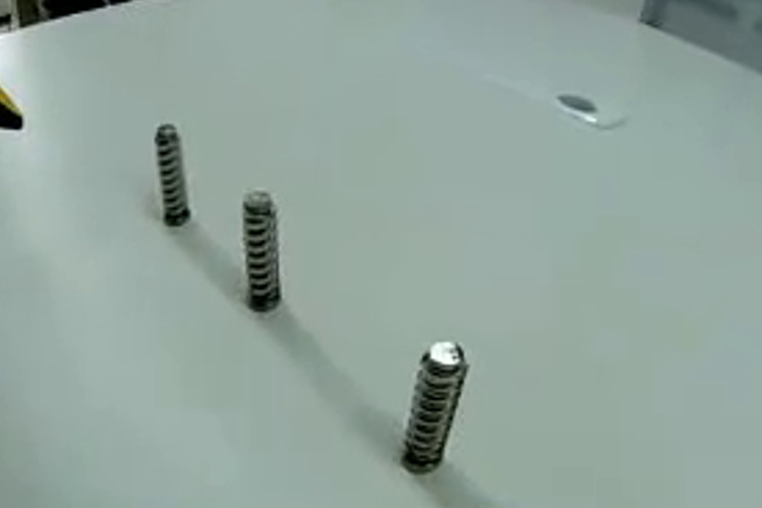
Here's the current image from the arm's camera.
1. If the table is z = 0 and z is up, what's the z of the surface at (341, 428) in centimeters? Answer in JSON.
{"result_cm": 0.0}
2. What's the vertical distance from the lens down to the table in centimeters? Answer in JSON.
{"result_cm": 18.9}
